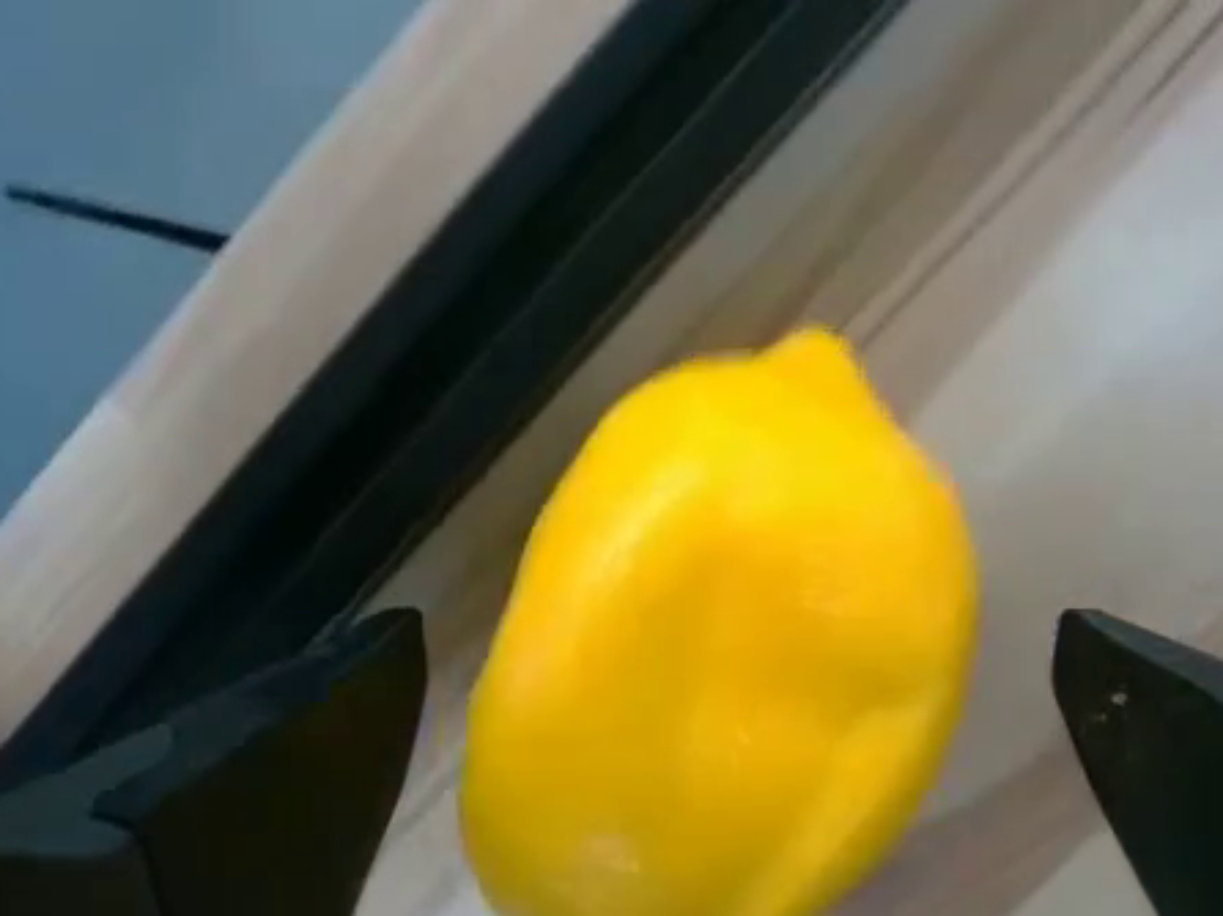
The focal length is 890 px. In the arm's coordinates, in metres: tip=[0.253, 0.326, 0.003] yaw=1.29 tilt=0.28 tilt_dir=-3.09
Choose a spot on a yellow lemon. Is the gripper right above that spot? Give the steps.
Yellow lemon: pixel (719, 659)
Going straight down, the gripper lands at: (751, 656)
Gap right in the picture ≈ -0.002 m
Gap up in the picture ≈ 0.009 m
Picture right, in the arm's axes = (cos(yaw), sin(yaw)) = (cos(1.29), sin(1.29)) = (0.277, 0.961)
Picture up, in the arm's axes = (-sin(yaw), cos(yaw)) = (-0.961, 0.277)
Move = gap right · picture right + gap up · picture up = -0.002 · (0.277, 0.961) + 0.009 · (-0.961, 0.277) = (-0.009, 0.001) m
New position = tip + move = (0.253, 0.326) + (-0.009, 0.001) = (0.244, 0.327) m
Length of the move = √((-0.009)² + 0.001²) = 0.009 m
Lined up (within 0.02 m)? 0.009 < 0.02, so yes
